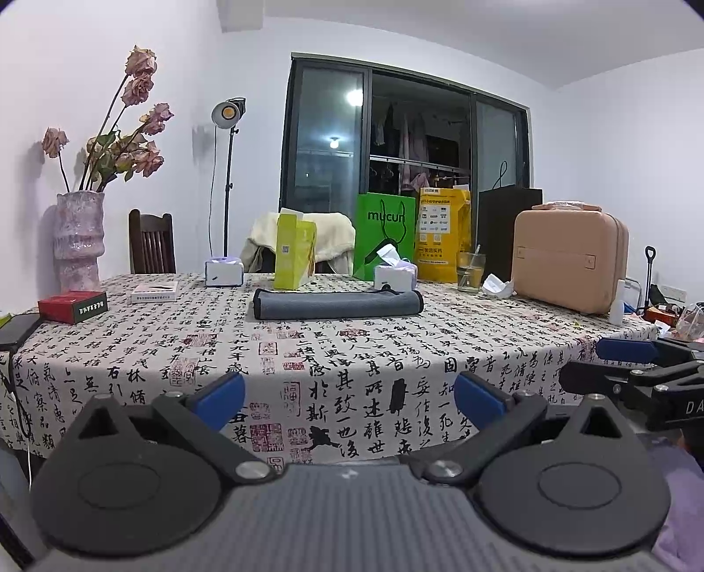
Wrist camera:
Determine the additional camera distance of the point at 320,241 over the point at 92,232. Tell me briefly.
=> By about 123 cm.
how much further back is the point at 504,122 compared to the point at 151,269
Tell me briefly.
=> Looks like 152 cm.
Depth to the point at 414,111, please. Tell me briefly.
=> Maybe 334 cm.
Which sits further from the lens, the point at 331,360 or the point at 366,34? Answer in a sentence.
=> The more distant is the point at 366,34.
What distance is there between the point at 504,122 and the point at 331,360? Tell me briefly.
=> Roughly 334 cm.
